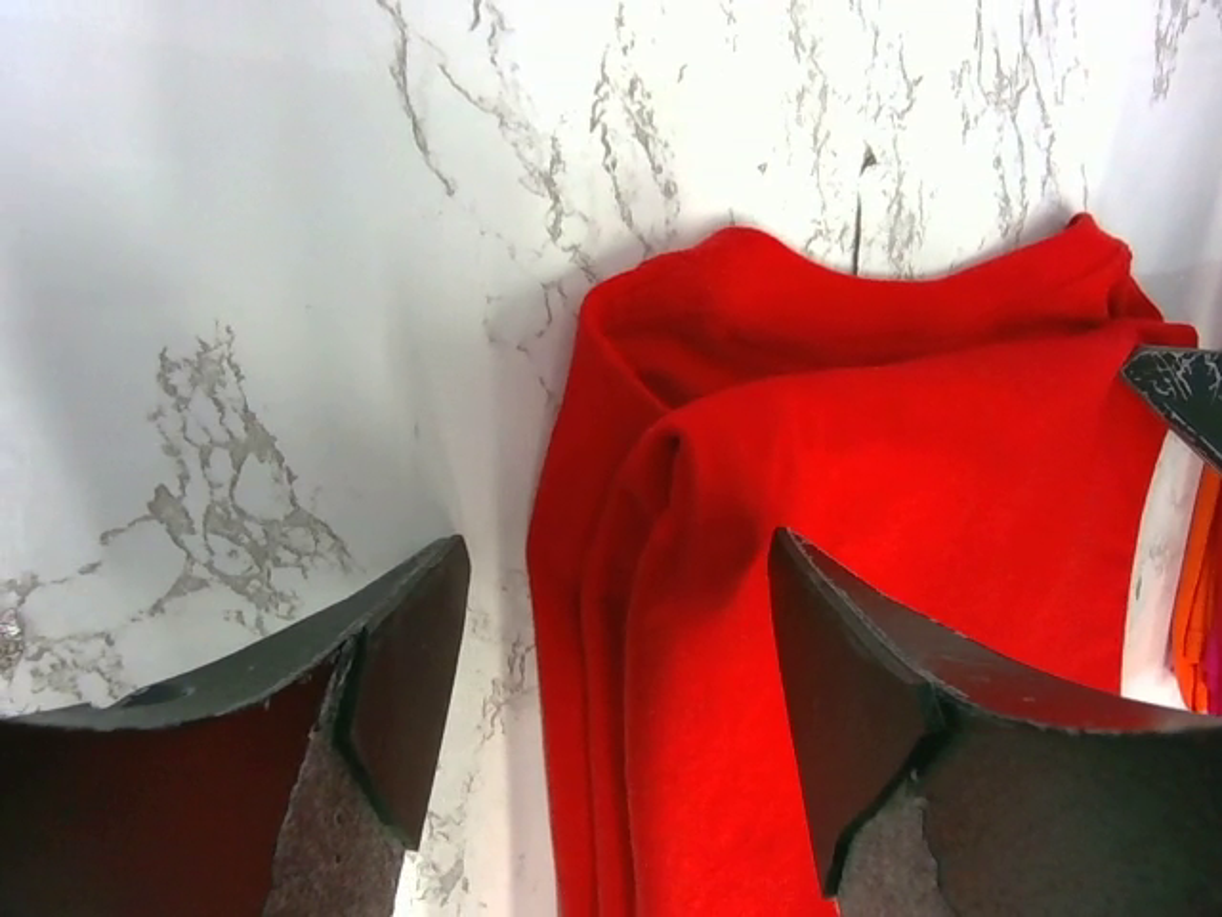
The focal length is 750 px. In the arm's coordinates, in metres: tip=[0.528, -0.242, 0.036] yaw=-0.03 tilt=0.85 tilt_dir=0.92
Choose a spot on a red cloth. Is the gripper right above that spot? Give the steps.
Red cloth: at (948, 430)
Where the gripper would land: (600, 547)
Error right in the image ~ 0.099 m
Error up in the image ~ 0.016 m
Image right, in the arm's axes = (cos(yaw), sin(yaw)) = (cos(-0.03), sin(-0.03)) = (1.000, -0.030)
Image up, in the arm's axes = (-sin(yaw), cos(yaw)) = (0.030, 1.000)
Move = error right * image right + error up * image up = 0.099 * (1.000, -0.030) + 0.016 * (0.030, 1.000) = (0.099, 0.013) m
Target = tip + move = (0.528, -0.242) + (0.099, 0.013) = (0.627, -0.229) m
Length of the move = sqrt(0.099**2 + 0.013**2) = 0.100 m
Lined up (within 0.02 m)? 0.100 >= 0.02, so no
